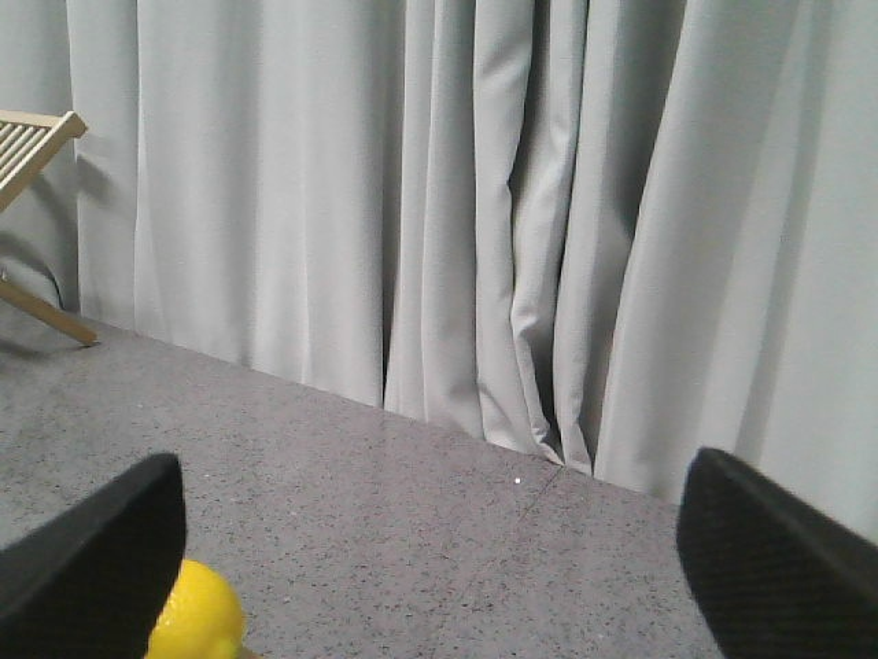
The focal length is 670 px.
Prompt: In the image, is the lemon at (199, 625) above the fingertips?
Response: No.

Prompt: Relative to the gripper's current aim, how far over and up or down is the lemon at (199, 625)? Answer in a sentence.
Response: The end effector points straight at the lemon at (199, 625) after shifting 11.2 centimetres left and 17.3 centimetres down.

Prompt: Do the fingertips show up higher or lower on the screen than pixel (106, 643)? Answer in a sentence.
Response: In the frame, the fingertips appear higher than pixel (106, 643).

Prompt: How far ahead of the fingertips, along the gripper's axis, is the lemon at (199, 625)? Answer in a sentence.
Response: The along-axis distance from the fingertips to the lemon at (199, 625) works out to 14.6 centimetres.

